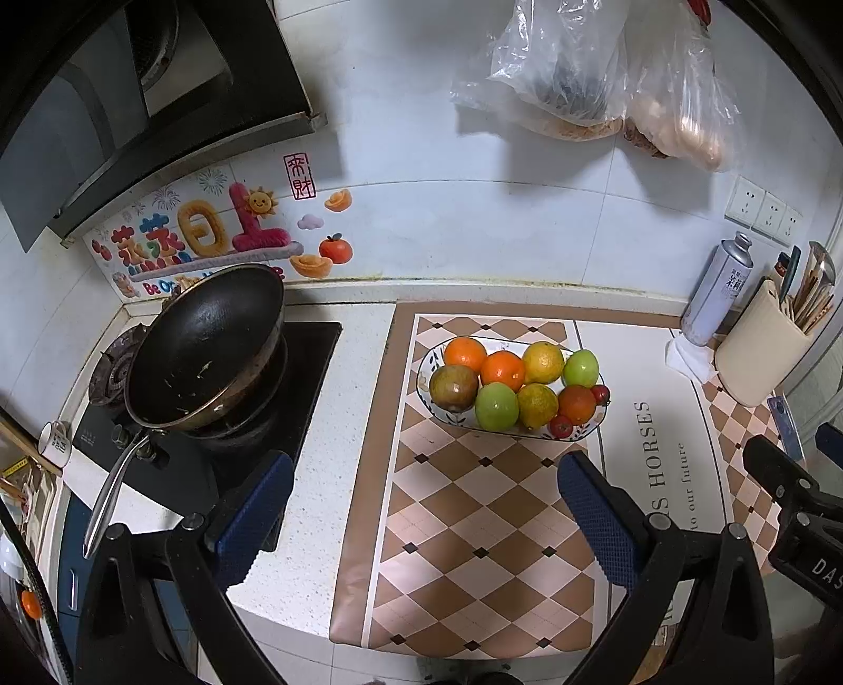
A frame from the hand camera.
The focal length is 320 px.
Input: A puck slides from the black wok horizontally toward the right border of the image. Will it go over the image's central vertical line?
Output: Yes.
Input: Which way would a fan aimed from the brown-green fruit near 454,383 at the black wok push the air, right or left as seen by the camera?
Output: Left.
